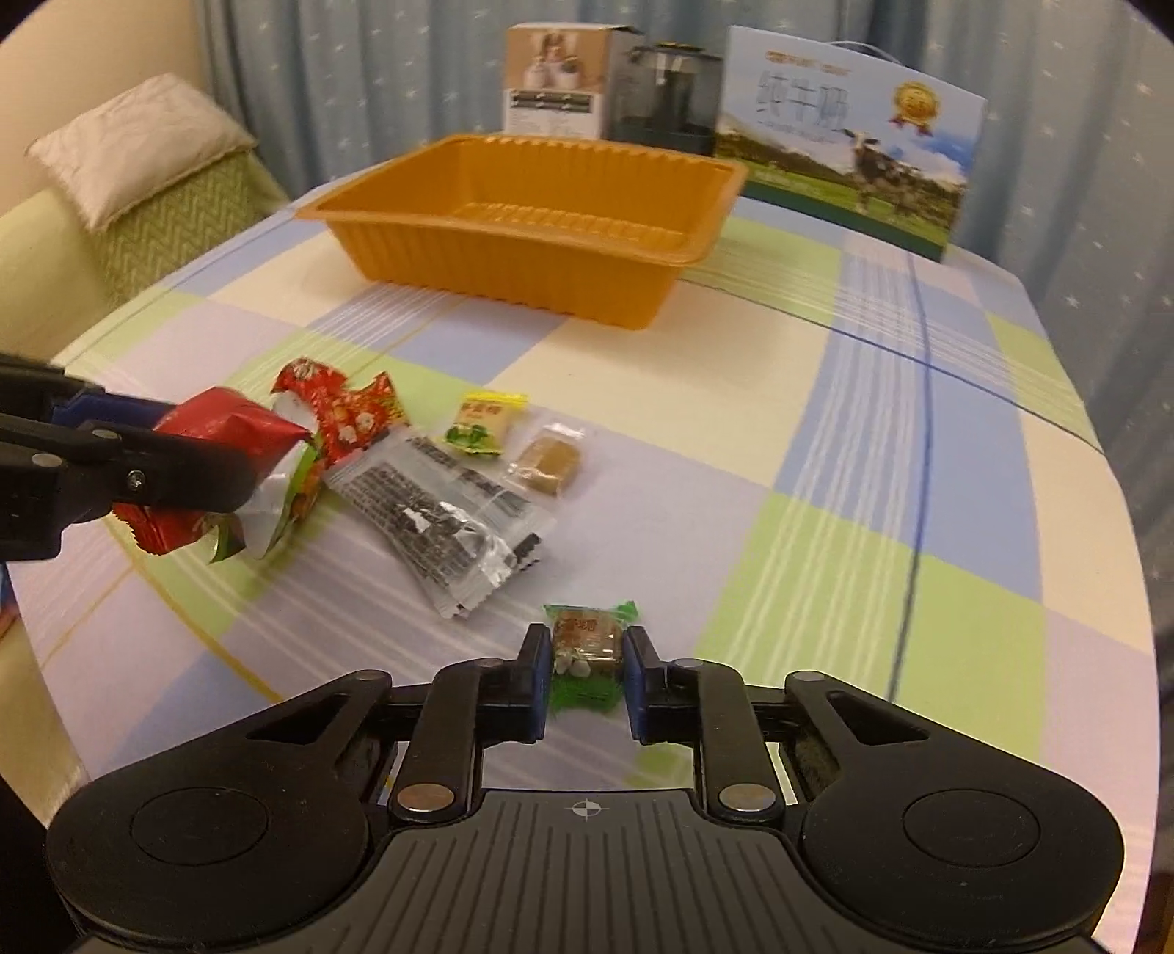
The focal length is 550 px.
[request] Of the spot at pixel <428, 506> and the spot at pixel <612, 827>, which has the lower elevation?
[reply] spot at pixel <428, 506>
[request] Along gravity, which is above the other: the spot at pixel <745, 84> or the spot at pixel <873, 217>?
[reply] spot at pixel <745, 84>
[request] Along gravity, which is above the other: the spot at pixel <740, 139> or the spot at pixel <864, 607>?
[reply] spot at pixel <740, 139>
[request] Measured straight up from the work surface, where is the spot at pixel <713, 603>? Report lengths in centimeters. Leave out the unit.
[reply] 0.0
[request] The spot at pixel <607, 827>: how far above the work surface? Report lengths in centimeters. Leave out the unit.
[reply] 10.4
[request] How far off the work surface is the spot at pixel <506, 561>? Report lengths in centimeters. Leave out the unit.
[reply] 1.6
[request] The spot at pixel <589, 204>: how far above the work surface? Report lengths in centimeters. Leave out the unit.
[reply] 1.8
